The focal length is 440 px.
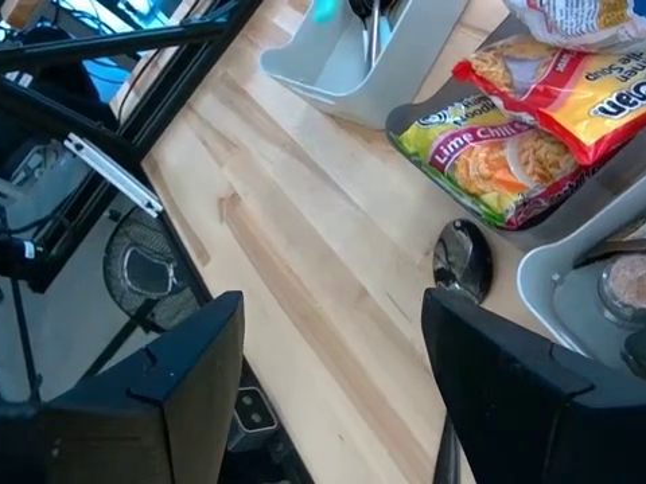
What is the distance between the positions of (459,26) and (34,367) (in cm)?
250.7

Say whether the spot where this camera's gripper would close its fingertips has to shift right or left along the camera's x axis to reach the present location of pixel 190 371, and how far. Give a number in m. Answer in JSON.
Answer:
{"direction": "left", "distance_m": 0.025}

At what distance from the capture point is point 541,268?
0.907 ft

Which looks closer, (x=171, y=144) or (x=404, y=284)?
(x=404, y=284)

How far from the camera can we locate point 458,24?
409 mm

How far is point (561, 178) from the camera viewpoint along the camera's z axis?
0.908 feet

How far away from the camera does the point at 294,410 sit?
39.6 centimetres

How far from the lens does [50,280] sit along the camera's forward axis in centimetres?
67.7

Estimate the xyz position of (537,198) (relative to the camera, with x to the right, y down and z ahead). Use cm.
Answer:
(12.9, -2.7, 27.0)

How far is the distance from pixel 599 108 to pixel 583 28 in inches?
1.73

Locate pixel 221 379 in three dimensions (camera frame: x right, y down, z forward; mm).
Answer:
(-20, 27, 84)

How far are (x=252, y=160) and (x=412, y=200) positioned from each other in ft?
0.694

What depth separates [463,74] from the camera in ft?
0.971

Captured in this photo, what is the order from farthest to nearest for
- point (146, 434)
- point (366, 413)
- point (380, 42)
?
point (380, 42), point (366, 413), point (146, 434)

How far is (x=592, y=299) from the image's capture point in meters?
0.291

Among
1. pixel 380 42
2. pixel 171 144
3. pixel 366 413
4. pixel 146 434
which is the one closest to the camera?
pixel 146 434

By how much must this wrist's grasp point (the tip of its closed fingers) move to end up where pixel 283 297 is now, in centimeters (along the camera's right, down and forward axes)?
(-4.5, 3.8, 32.5)

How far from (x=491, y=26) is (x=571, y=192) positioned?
0.193 m

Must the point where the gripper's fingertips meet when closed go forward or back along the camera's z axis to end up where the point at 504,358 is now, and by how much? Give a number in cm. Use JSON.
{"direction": "back", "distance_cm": 3.6}

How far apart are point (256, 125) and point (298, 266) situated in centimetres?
19.5

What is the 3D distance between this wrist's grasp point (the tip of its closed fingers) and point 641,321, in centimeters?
21.8

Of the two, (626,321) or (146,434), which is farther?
(626,321)

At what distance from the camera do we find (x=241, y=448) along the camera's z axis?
0.359 m

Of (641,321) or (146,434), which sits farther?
(641,321)

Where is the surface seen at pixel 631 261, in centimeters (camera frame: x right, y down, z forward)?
(16.5, 1.0, 24.1)

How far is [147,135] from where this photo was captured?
624 millimetres

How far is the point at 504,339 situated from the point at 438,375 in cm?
2.6
